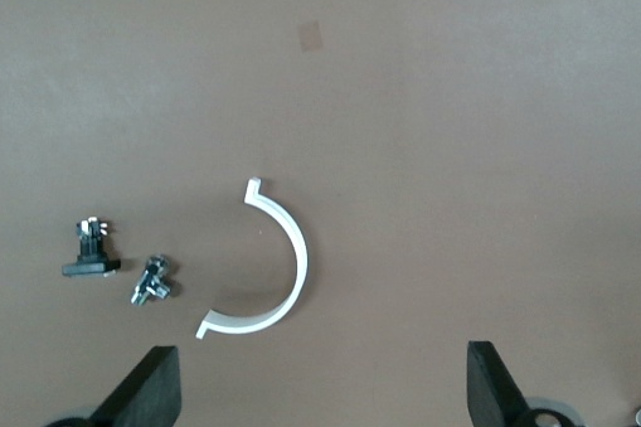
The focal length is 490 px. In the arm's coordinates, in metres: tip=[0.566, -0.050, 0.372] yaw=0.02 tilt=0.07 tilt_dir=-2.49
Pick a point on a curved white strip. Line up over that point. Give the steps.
Curved white strip: pixel (222, 323)
Where the gripper would land: (367, 181)
Offset right in the picture ≈ -0.168 m
Offset up in the picture ≈ -0.158 m
Picture right, in the arm's axes = (cos(yaw), sin(yaw)) = (cos(0.02), sin(0.02)) = (1.000, 0.020)
Picture up, in the arm's axes = (-sin(yaw), cos(yaw)) = (-0.020, 1.000)
Move = offset right × picture right + offset up × picture up = -0.168 × (1.000, 0.020) + (-0.158) × (-0.020, 1.000) = (-0.165, -0.161) m
Target = tip + move = (0.566, -0.050) + (-0.165, -0.161) = (0.401, -0.211) m
Distance to move = √((-0.165)² + (-0.161)²) = 0.231 m
Lined up before the move (within 0.02 m)? 0.231 ≥ 0.02, so no
